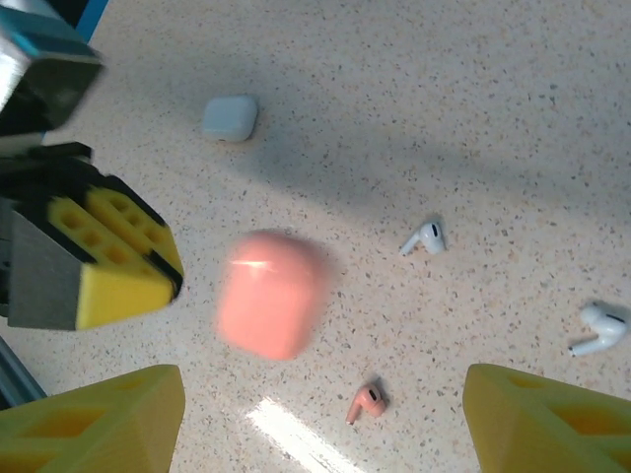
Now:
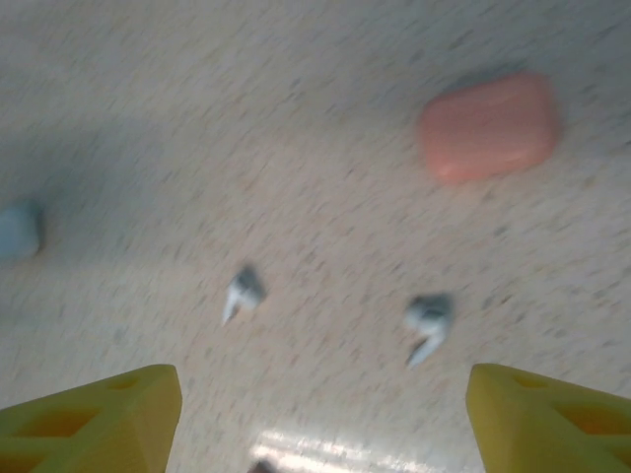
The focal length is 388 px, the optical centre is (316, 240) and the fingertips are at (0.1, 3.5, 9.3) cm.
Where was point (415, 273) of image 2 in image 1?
[605, 281]
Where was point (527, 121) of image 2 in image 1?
out of view
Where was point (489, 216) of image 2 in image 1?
out of view
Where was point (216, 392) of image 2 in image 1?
[359, 311]
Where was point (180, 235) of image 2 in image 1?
[384, 172]
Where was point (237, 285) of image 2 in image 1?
[429, 229]
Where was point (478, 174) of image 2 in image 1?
out of view
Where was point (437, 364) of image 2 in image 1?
[594, 363]
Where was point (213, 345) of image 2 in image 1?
[374, 272]
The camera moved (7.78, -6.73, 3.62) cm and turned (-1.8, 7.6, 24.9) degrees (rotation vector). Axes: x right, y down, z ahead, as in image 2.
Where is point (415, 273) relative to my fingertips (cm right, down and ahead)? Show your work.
Match in image 1: (605, 281)
Lens distortion: small
With the camera's turn undone = (605, 281) rotated by (1.8, -7.6, -24.9) degrees = (522, 161)
Parallax in y = 161 − 273 = -112 px
Pixels from centre = 161 − 240 = -79 px
Depth = (focal length × move down − pixels from centre × move ahead) / parallax = (388 × (-6.73) − (-79) × 3.62) / (-112) = (-2611.24 − (-285.98)) / (-112) = -2325.26 / (-112) = 20.8 cm
Right of the camera = (x − centre x) × depth / focal length = (415 − 316) × 20.8 / 388 = 5.3 cm
Down from the camera = (y − centre y) × depth / focal length = (273 − 240) × 20.8 / 388 = 1.8 cm
From the fingertips = (right, down, depth) − fingertips = (5.3, 1.8, 20.8) − (0.1, 3.5, 9.3) = (5.2, -1.7, 11.5) cm
Between the fingers? no
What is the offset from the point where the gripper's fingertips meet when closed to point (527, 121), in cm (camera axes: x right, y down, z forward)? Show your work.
Match in image 1: out of view, so can't triangulate
Depth by eye ≈ 17.0 cm
Right of the camera ≈ 9.4 cm
Down from the camera ≈ -5.3 cm
From the fingertips = (right, down, depth) − fingertips = (9.4, -5.3, 17.0) − (0.1, 3.5, 9.3) = (9.3, -8.8, 7.7) cm
Between the fingers? no
